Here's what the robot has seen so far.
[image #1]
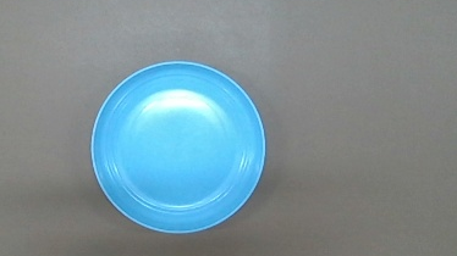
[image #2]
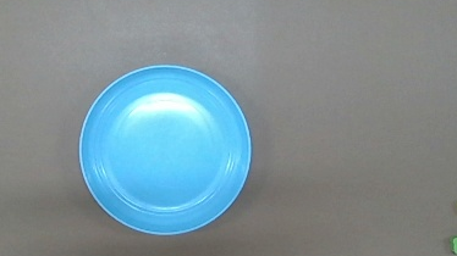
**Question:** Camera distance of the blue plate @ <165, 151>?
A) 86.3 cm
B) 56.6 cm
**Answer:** B

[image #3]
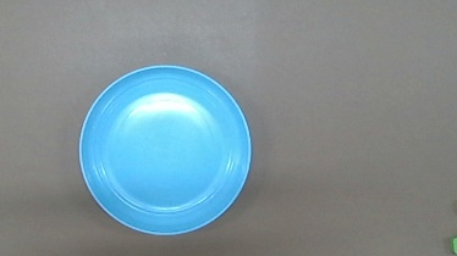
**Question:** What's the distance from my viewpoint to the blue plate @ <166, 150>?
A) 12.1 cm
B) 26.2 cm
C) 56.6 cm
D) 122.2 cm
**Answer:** C

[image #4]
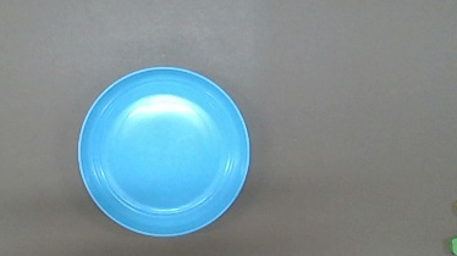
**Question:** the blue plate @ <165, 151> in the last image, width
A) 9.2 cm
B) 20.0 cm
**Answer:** B

